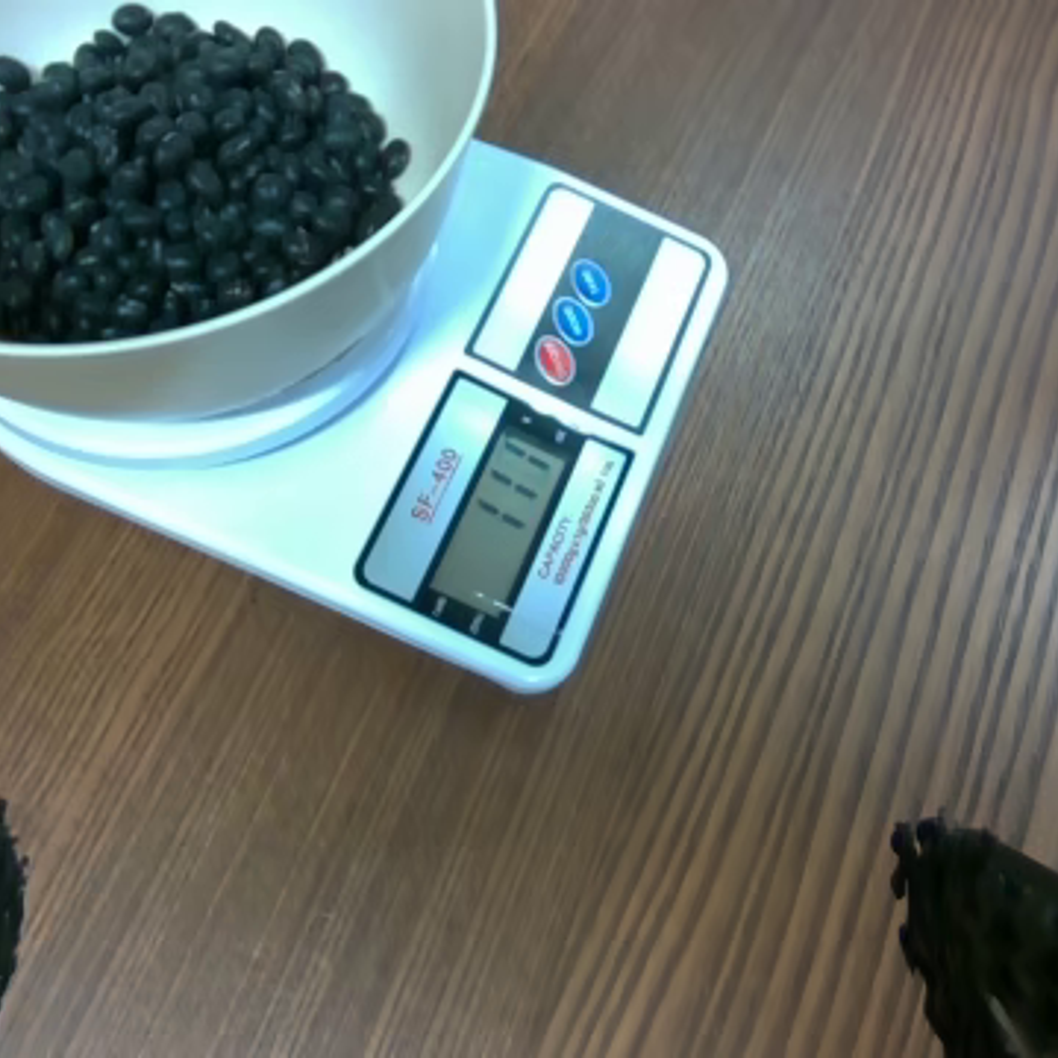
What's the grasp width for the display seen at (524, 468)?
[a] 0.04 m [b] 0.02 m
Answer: b
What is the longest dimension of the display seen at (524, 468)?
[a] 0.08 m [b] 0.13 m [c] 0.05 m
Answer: c
